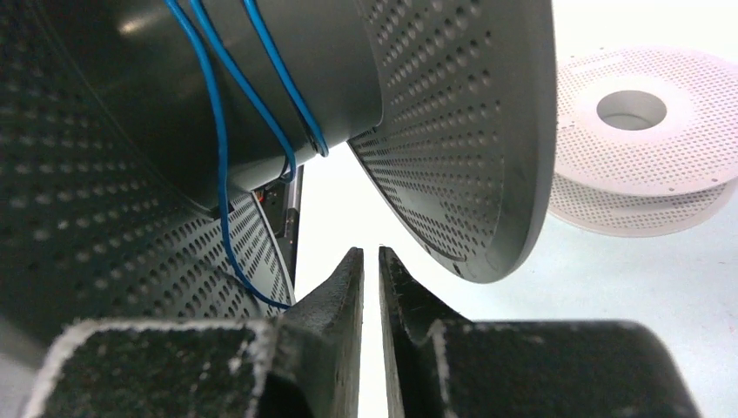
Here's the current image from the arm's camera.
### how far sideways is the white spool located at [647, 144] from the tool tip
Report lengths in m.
0.235m to the right.

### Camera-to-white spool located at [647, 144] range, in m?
0.317m.

